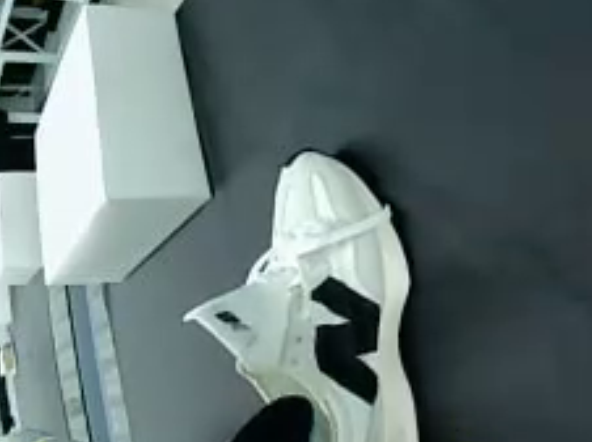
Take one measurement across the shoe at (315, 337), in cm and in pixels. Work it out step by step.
Physical size ≈ 14.8 cm
Opposite edges: (247, 378), (410, 280)
Size in the image = sqrt((410 - 247)^2 + (378 - 280)^2) = 190 px
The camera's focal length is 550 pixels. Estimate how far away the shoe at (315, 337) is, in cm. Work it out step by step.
Depth = focal length * physical size / size in the image = 550 * 14.8 / 190 = 42.8 cm
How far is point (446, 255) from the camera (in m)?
0.391
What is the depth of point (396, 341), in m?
0.418
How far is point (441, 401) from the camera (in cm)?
39.7
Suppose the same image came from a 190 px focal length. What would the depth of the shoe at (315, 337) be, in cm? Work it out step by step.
Depth = focal length * physical size / size in the image = 190 * 14.8 / 190 = 14.8 cm
